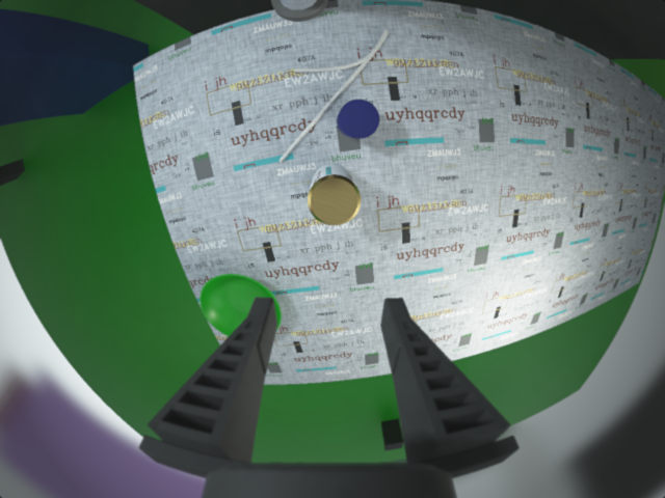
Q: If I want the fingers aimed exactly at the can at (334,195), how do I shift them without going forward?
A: It needs 0.6 centimetres right and 1.2 centimetres up.
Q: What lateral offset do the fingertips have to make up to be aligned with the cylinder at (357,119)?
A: About 3.8 centimetres right, I think.
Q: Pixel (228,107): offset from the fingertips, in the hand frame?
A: To get to pixel (228,107): 16.7 centimetres left, 14.4 centimetres up and 32.3 centimetres forward.
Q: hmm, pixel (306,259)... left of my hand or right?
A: Hmm, left.
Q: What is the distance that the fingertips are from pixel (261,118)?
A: Around 36.2 centimetres to pixel (261,118).
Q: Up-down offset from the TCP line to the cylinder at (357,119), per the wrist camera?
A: Roughly 10.7 centimetres up.
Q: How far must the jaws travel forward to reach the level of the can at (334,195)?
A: 20.5 centimetres forward.
